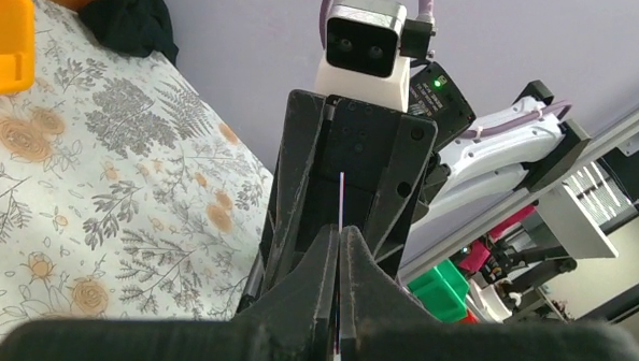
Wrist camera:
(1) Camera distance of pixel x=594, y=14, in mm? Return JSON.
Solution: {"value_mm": 721}
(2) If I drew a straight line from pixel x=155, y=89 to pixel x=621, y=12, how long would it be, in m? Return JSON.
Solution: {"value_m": 0.730}
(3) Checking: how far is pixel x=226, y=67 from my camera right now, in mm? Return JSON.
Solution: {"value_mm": 794}
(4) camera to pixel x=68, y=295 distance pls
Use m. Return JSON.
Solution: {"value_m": 0.321}
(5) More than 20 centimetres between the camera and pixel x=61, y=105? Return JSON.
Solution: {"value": true}
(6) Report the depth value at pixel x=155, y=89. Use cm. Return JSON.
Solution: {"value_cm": 62.5}
